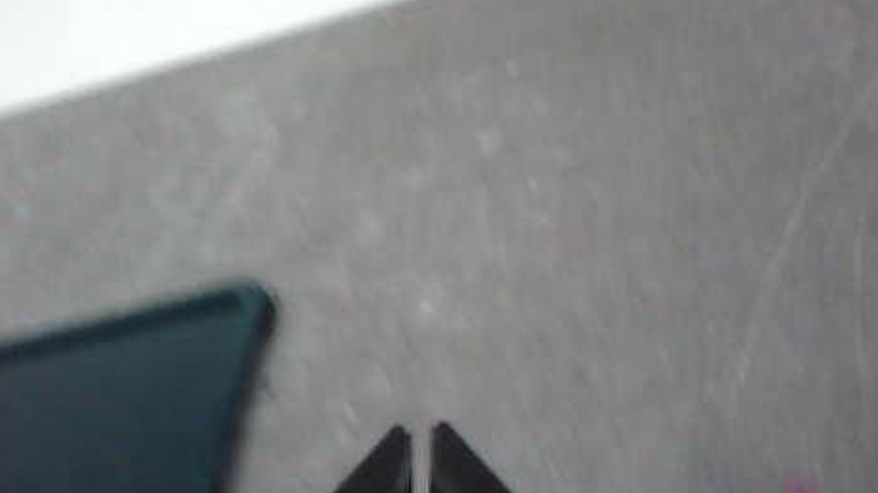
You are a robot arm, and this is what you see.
What side-to-side motion aligns the claw with the dark flat tray near (25, 450), in centimetres?
Approximately 16.7cm to the left.

Tell me how far into the scene the dark flat tray near (25, 450) sits, measured from the camera. Give it in centimetres.
Close to 36.3cm.

